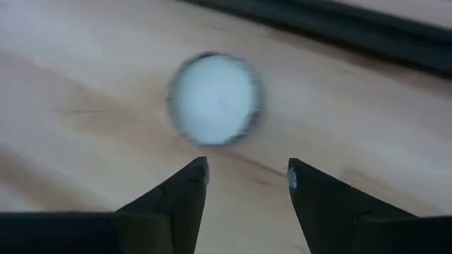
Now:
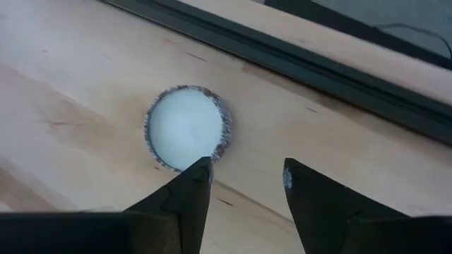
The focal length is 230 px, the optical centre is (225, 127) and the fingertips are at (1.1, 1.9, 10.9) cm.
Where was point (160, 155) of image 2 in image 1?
[186, 129]
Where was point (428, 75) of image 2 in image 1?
out of view
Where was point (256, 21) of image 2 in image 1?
out of view
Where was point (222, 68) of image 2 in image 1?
[247, 37]
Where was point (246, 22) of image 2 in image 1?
out of view
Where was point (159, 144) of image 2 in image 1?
[185, 117]
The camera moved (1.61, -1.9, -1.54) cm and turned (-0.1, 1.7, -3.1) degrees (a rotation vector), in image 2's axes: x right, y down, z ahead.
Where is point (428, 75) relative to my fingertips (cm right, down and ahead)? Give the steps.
In image 1: out of view, so can't triangulate
Estimated depth ≈ 14.5 cm
Right of the camera = (x − centre x) × depth ÷ focal length = (428 − 225) × 14.5 ÷ 230 = 12.8 cm
Down from the camera = (y − centre y) × depth ÷ focal length = (75 − 127) × 14.5 ÷ 230 = -3.3 cm
From the fingertips = (right, down, depth) − fingertips = (12.8, -3.3, 14.5) − (1.1, 1.9, 10.9) = (11.7, -5.2, 3.6) cm
If I closed now, would that point be between the fingertips? no
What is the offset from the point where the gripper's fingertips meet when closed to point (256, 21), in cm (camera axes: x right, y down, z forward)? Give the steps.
In image 1: out of view, so can't triangulate
Estimated depth ≈ 16.9 cm
Right of the camera = (x − centre x) × depth ÷ focal length = (256 − 225) × 16.9 ÷ 230 = 2.3 cm
Down from the camera = (y − centre y) × depth ÷ focal length = (21 − 127) × 16.9 ÷ 230 = -7.8 cm
From the fingertips = (right, down, depth) − fingertips = (2.3, -7.8, 16.9) − (1.1, 1.9, 10.9) = (1.2, -9.7, 6.0) cm
If I closed now, would that point be between the fingertips? no
